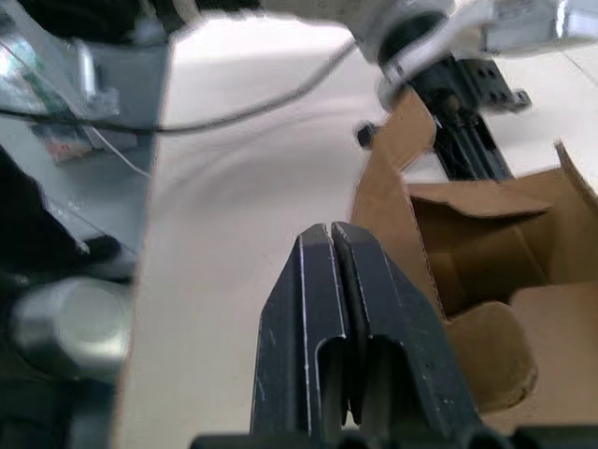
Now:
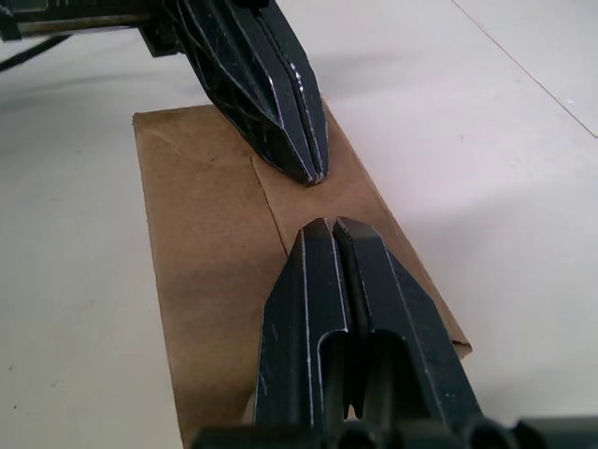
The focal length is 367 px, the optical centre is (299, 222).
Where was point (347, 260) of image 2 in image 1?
on the gripper
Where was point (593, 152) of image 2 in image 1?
out of view
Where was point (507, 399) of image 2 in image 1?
out of view
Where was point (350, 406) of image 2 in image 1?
on the gripper
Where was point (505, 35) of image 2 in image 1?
out of view
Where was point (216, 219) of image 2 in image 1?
hidden
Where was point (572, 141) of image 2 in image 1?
out of view
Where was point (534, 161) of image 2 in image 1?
out of view
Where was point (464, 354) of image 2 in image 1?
on the gripper
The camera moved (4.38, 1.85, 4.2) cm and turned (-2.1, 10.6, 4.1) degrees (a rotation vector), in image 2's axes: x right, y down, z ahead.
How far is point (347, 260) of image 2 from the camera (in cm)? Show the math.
Match in image 1: it moves with the camera, so can't triangulate
Depth ≈ 7.9 cm
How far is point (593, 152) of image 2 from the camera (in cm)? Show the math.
Match in image 1: out of view, so can't triangulate
Depth ≈ 21.4 cm
